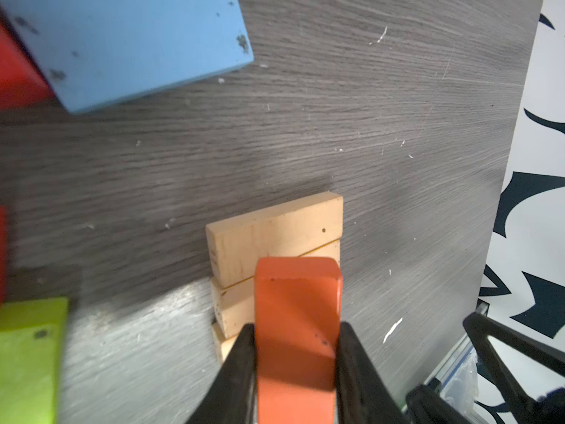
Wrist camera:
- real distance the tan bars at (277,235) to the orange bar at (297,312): 0.041 m.
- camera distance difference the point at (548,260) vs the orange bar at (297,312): 0.302 m.
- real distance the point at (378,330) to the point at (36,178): 0.254 m.
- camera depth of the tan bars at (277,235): 0.113 m.
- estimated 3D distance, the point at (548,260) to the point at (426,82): 0.428 m.
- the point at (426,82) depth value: 0.176 m.
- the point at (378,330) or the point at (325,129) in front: The point at (325,129).
